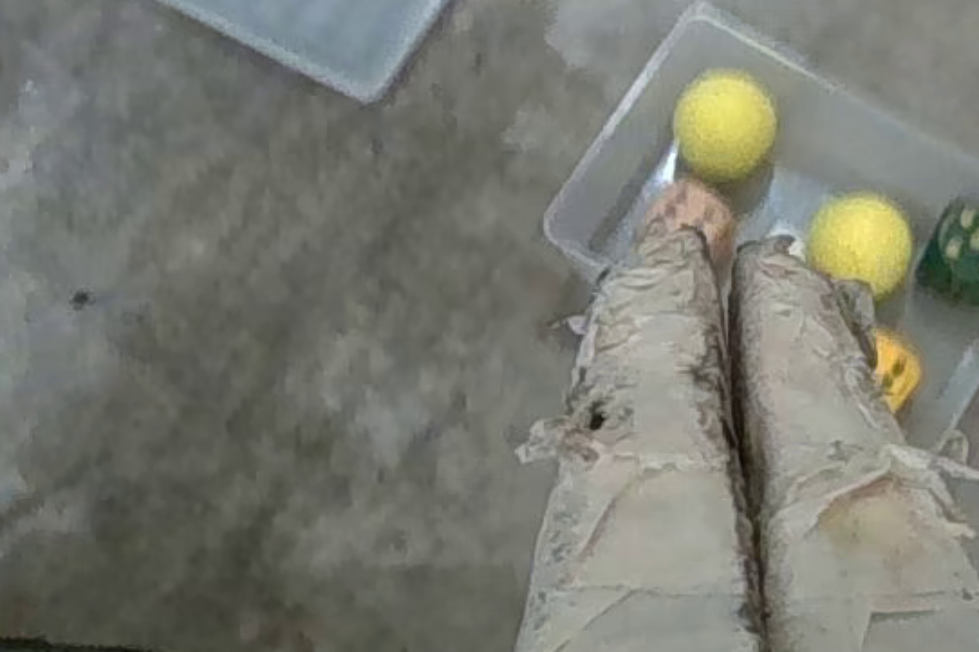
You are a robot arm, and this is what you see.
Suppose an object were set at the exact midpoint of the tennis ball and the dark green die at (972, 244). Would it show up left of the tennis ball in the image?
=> no
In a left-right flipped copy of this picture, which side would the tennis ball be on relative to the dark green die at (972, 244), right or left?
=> right
